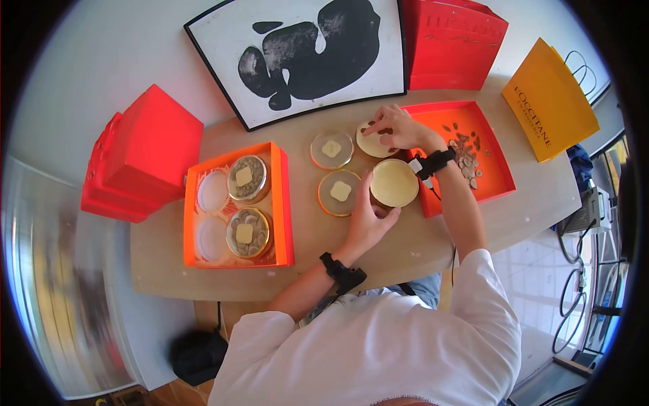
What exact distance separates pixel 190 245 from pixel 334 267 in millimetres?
386

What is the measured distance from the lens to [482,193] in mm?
414

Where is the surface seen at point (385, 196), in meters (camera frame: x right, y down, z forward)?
(0.144, -0.027, 0.430)

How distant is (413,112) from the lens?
1.659ft

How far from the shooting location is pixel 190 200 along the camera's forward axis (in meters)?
0.500

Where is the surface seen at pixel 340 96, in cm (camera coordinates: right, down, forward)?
(6.1, -31.3, 51.2)

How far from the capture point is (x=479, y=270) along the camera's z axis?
26.1 cm

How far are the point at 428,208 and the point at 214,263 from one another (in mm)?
524

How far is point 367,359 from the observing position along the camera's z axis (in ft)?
0.636

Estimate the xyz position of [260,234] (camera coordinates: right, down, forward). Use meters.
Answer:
(-0.124, 0.053, 0.431)

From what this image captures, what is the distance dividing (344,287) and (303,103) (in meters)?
0.481

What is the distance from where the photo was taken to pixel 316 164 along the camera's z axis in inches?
20.27

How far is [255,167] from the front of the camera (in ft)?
1.524

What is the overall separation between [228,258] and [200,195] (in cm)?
20.9

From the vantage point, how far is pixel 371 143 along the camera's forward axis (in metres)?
0.469

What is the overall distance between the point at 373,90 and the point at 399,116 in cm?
17.2

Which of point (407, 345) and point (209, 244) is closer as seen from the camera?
point (407, 345)

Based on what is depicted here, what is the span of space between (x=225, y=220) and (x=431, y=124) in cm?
61.0

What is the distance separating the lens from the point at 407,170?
0.429 metres
